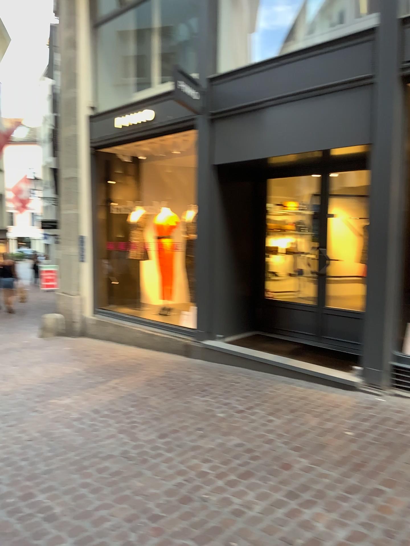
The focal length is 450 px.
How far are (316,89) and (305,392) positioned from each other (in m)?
2.93

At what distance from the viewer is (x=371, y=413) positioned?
3633 mm

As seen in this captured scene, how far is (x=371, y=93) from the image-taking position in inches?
160

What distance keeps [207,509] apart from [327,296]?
106 inches

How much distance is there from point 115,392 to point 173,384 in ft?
1.93

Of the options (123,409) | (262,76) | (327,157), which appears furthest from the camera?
(262,76)

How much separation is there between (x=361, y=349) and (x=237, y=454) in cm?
182

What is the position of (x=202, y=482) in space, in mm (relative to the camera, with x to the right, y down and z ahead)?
(-8, 1288, 2721)

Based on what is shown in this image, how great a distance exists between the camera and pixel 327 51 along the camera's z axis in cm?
437

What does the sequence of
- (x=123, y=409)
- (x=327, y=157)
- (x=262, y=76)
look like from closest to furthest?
(x=123, y=409) → (x=327, y=157) → (x=262, y=76)

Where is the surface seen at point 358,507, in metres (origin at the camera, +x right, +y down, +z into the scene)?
(0.80, 1.25, 2.36)

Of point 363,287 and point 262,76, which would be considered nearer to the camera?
point 363,287

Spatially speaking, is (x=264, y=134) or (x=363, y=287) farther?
(x=264, y=134)

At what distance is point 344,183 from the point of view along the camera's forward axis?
4332 millimetres

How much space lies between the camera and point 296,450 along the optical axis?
10.0ft

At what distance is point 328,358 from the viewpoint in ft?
15.7

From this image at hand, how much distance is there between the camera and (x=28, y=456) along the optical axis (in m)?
3.16

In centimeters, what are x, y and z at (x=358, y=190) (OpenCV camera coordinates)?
(142, -71, 418)

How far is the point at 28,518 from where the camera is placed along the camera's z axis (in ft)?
7.91

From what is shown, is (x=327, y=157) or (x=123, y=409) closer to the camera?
(x=123, y=409)

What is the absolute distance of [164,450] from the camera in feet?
10.4

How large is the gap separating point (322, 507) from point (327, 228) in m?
2.78

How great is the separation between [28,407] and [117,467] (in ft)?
5.19
